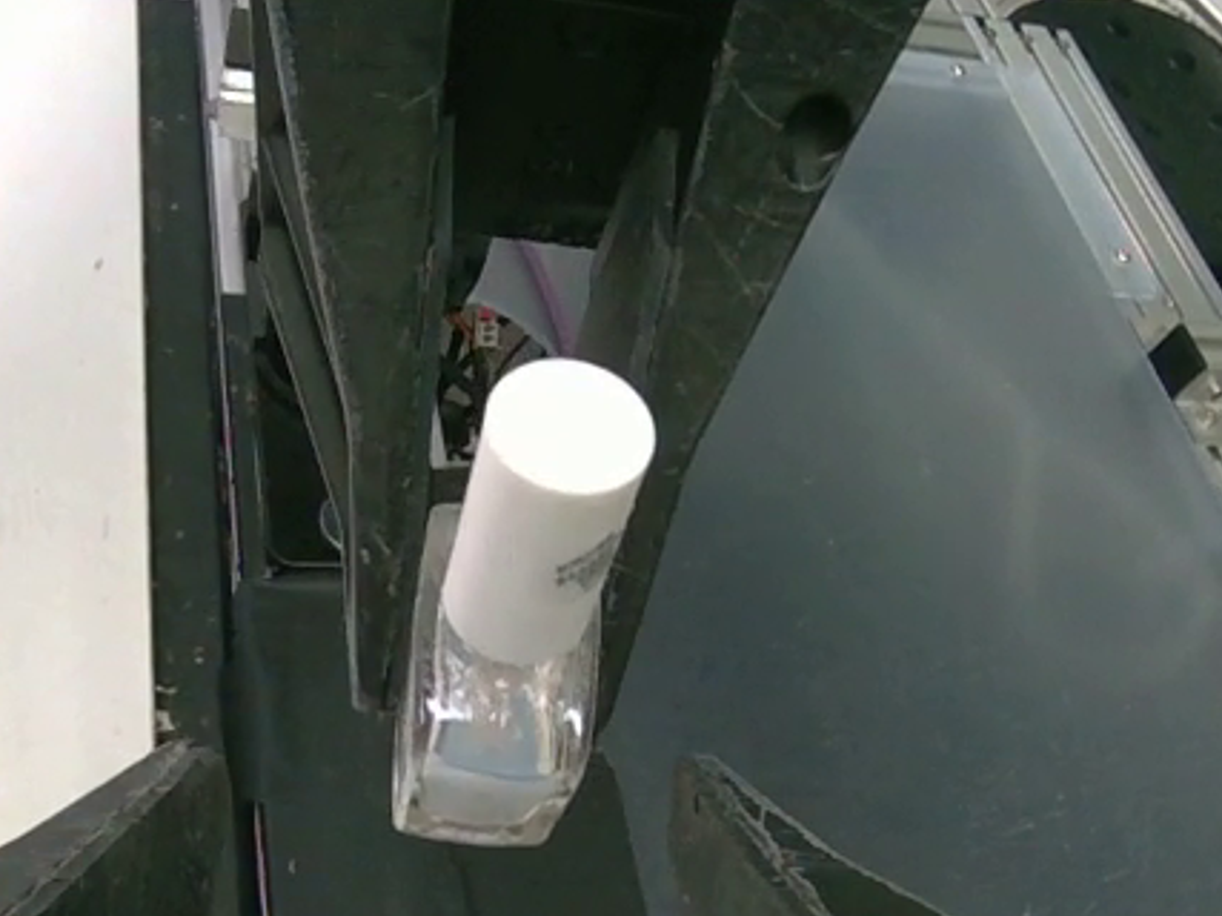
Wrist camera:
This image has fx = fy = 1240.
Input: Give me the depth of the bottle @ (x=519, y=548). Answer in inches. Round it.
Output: Roughly 4 in.
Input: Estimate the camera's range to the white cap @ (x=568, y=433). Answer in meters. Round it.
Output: Roughly 0.11 m.
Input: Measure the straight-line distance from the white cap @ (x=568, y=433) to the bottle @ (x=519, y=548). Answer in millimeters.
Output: Roughly 12 mm.
